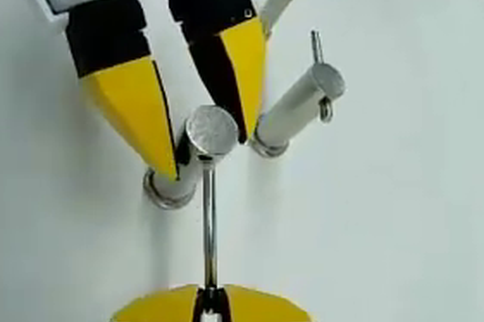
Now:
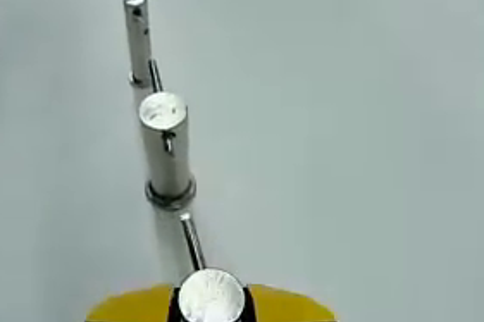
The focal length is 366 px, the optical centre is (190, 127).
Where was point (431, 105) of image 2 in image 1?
[453, 159]
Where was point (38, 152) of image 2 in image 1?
hidden
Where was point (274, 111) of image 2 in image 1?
[351, 108]
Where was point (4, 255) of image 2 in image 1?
[94, 145]
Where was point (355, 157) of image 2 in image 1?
[396, 173]
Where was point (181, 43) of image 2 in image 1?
[290, 14]
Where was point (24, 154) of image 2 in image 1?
hidden
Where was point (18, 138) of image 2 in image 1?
hidden
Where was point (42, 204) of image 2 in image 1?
hidden
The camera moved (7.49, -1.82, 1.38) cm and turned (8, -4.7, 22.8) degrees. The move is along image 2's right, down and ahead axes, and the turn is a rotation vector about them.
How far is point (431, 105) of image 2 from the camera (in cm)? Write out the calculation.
Match in image 1: (453, 159)
Lens distortion: too large to triangulate
Depth ≈ 23.2 cm
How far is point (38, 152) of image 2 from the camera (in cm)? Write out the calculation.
Match in image 1: hidden, so can't triangulate
Depth ≈ 20.4 cm
